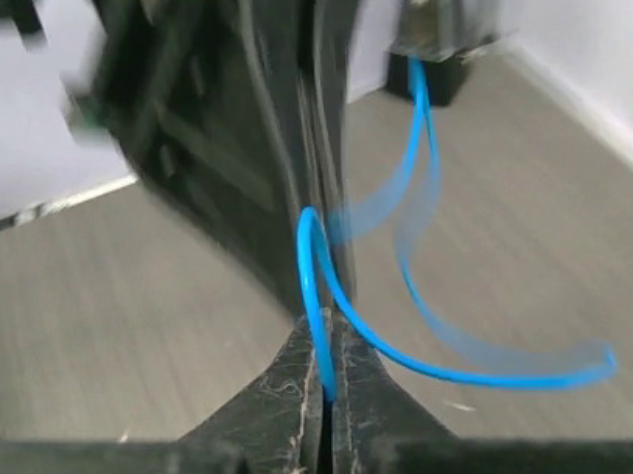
A straight line from the surface at (627, 134) to the surface at (593, 179) would be 86mm long.
The surface at (593, 179) is at a depth of 735mm.
Checking the surface at (187, 139) against the surface at (157, 403), the one with less depth is the surface at (187, 139).
In camera coordinates, the surface at (627, 134) has a depth of 770mm.
The surface at (251, 176) and the surface at (157, 403) sit about 455mm from each other.
The surface at (251, 176) lies at roughly 203mm from the camera.
